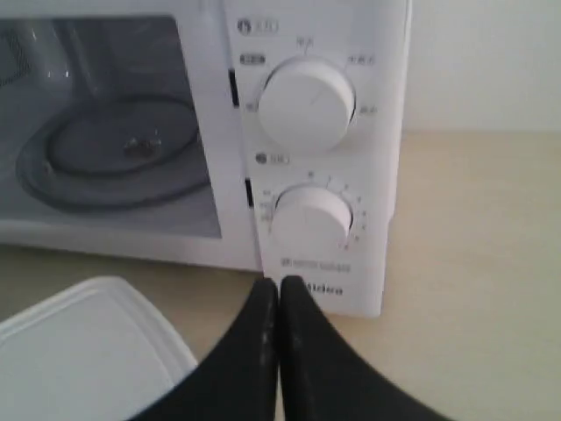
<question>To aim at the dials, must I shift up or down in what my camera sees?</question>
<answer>Up.</answer>
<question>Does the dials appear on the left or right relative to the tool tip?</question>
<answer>Right.</answer>
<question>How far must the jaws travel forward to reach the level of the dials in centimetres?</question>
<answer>9.9 cm.</answer>
